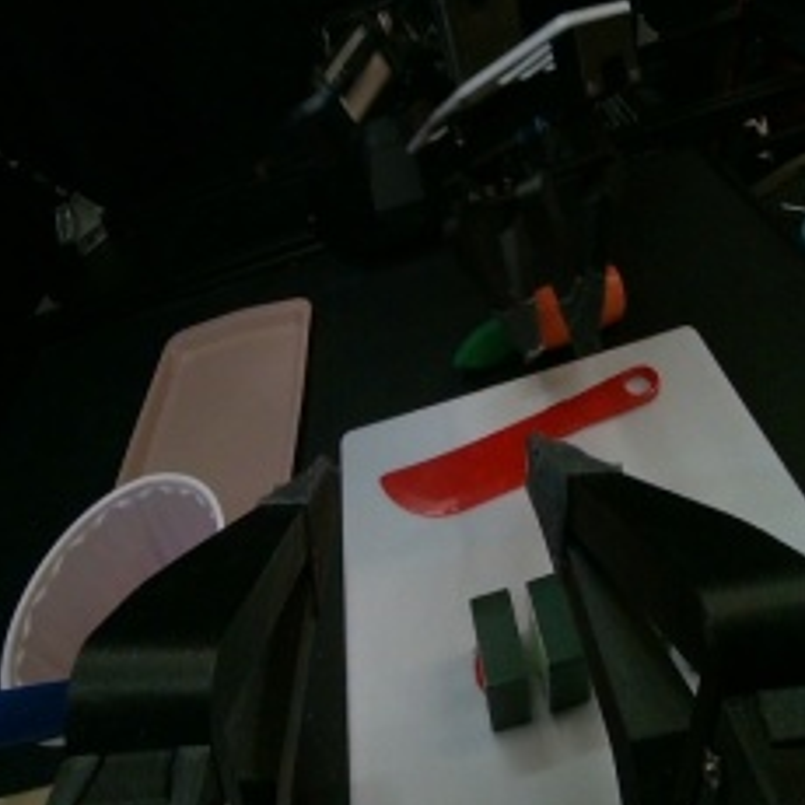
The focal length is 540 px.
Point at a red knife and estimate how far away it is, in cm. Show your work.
Pixel: (498, 456)
Edges: (401, 503), (661, 391)
Span in the image = √((661 − 401)² + (503 − 391)²) = 283 px
Physical span ≈ 17.1 cm
Depth = focal length × physical span / span in the image = 540 × 17.1 / 283 = 32.6 cm
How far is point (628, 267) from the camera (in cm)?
41.8
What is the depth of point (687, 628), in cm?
7.7
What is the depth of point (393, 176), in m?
0.49
